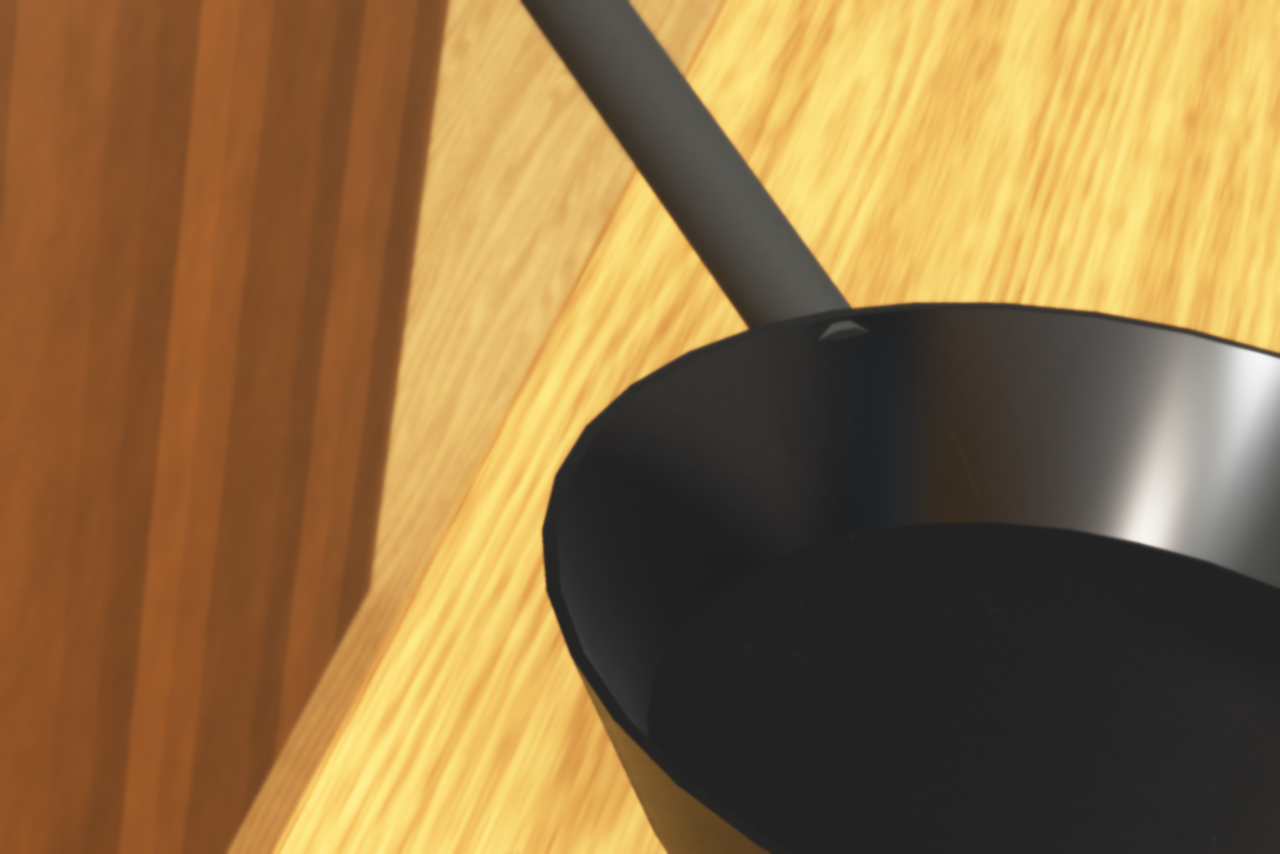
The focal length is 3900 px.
From where the picture was taken, point <869, 414> is about 0.858m away.
Seen from the camera, point <1008, 78> lies at a depth of 1.074m.
Point <747, 227> is at a depth of 0.873m.
In camera coordinates, point <1264, 267> has a depth of 1.001m.
The z-distance from the camera to point <1263, 213> is 1.027m.
In this image, the depth of point <1089, 556> is roughly 0.863m.
